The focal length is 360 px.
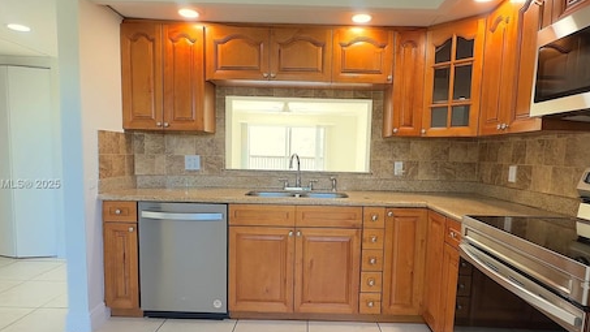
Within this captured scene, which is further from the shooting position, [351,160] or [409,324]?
[351,160]

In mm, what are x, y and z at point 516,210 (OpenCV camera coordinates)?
(1356, 273, 2104)

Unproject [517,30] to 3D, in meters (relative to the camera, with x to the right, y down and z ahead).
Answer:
(1.23, -0.74, 1.95)

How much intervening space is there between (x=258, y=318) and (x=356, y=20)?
222 cm

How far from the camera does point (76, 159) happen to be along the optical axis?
7.56 feet

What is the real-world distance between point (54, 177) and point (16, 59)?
1.25 m

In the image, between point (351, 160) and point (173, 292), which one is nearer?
point (173, 292)

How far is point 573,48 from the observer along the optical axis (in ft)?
4.63

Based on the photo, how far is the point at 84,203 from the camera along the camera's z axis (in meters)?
2.33

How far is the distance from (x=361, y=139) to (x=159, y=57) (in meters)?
1.70

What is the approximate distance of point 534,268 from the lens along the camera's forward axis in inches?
46.9

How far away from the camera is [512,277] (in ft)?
4.29

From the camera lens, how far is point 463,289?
1718 mm

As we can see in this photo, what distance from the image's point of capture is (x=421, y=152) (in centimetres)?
296

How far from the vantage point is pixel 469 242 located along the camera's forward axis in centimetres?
169

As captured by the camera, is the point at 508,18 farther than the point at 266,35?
No

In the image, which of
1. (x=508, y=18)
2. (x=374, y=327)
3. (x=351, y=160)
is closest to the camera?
(x=508, y=18)

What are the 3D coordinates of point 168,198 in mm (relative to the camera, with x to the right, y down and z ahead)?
(-849, 225, 2437)

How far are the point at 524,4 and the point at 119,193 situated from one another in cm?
277

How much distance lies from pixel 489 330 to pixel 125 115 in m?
2.69

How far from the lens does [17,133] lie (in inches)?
150

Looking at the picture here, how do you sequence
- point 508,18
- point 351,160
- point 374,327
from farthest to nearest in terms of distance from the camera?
1. point 351,160
2. point 374,327
3. point 508,18

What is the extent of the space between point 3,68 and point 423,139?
4.18 metres
